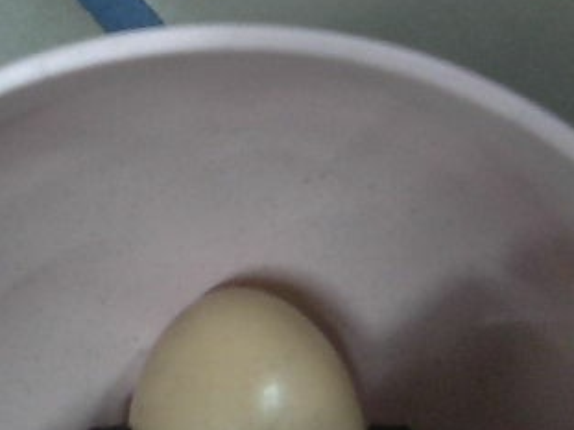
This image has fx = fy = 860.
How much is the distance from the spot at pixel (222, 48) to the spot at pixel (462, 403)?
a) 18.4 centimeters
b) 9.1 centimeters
b
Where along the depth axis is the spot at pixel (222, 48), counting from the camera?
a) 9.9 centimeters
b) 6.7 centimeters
a
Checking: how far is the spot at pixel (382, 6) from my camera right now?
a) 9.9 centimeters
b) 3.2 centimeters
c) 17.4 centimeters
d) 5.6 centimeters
c
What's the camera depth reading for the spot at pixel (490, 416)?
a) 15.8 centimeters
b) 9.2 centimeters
a
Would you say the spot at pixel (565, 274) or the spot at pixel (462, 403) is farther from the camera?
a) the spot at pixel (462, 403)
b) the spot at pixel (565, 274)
a
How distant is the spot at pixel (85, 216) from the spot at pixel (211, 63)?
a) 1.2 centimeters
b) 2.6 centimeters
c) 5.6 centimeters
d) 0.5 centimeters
c
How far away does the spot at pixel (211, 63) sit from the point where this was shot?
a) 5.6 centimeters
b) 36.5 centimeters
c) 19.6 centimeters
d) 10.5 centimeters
d
